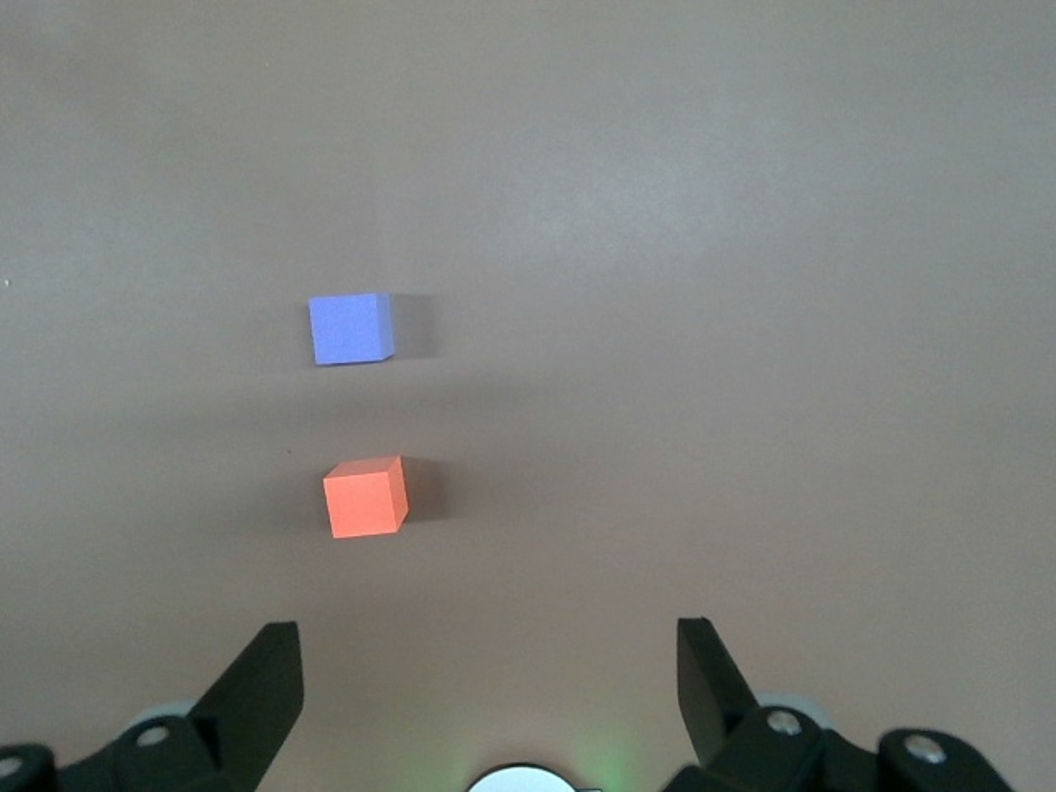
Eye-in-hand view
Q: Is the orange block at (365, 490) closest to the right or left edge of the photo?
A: left
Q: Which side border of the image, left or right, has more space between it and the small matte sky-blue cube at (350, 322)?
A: right
